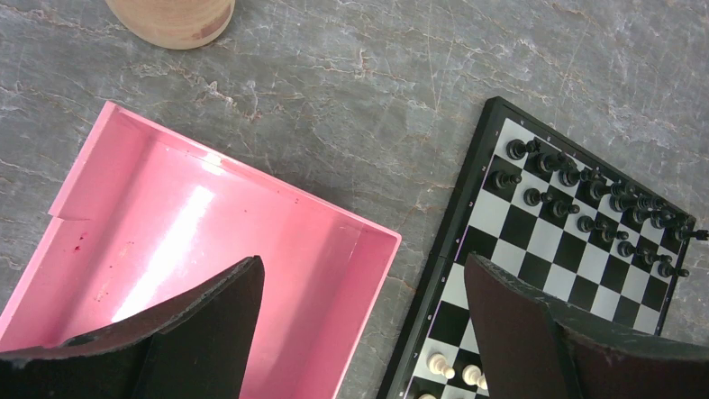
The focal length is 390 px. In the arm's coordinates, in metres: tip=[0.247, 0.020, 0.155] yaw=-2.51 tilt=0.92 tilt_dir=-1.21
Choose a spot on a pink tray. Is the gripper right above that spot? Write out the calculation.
Pink tray: at (167, 211)
Going straight down, the gripper lands at: (299, 241)
Error right in the image ≈ -0.087 m
Error up in the image ≈ 0.023 m
Image right, in the arm's axes = (cos(yaw), sin(yaw)) = (cos(-2.51), sin(-2.51)) = (-0.807, -0.590)
Image up, in the arm's axes = (-sin(yaw), cos(yaw)) = (0.590, -0.807)
Move = error right × image right + error up × image up = -0.087 × (-0.807, -0.590) + 0.023 × (0.590, -0.807) = (0.084, 0.033) m
New position = tip + move = (0.247, 0.020) + (0.084, 0.033) = (0.331, 0.053) m
Distance to move = √(0.084² + 0.033²) = 0.090 m
Lined up (within 0.02 m)? 0.090 ≥ 0.02, so no
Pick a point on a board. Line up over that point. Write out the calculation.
Board: at (562, 258)
Going straight down, the gripper lands at: (299, 241)
Error right in the image ≈ 0.235 m
Error up in the image ≈ -0.021 m
Image right, in the arm's axes = (cos(yaw), sin(yaw)) = (cos(-2.51), sin(-2.51)) = (-0.807, -0.590)
Image up, in the arm's axes = (-sin(yaw), cos(yaw)) = (0.590, -0.807)
Move = error right × image right + error up × image up = 0.235 × (-0.807, -0.590) + (-0.021) × (0.590, -0.807) = (-0.202, -0.122) m
New position = tip + move = (0.247, 0.020) + (-0.202, -0.122) = (0.045, -0.102) m
Distance to move = √((-0.202)² + (-0.122)²) = 0.236 m
Already lined up (within 0.02 m)? 0.236 ≥ 0.02, so no
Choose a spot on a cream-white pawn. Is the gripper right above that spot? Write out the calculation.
Cream-white pawn: at (440, 368)
Going straight down, the gripper lands at: (299, 241)
Error right in the image ≈ 0.108 m
Error up in the image ≈ -0.103 m
Image right, in the arm's axes = (cos(yaw), sin(yaw)) = (cos(-2.51), sin(-2.51)) = (-0.807, -0.590)
Image up, in the arm's axes = (-sin(yaw), cos(yaw)) = (0.590, -0.807)
Move = error right × image right + error up × image up = 0.108 × (-0.807, -0.590) + (-0.103) × (0.590, -0.807) = (-0.148, 0.019) m
New position = tip + move = (0.247, 0.020) + (-0.148, 0.019) = (0.099, 0.039) m
Distance to move = √((-0.148)² + 0.019²) = 0.149 m
Lined up (within 0.02 m)? 0.149 ≥ 0.02, so no
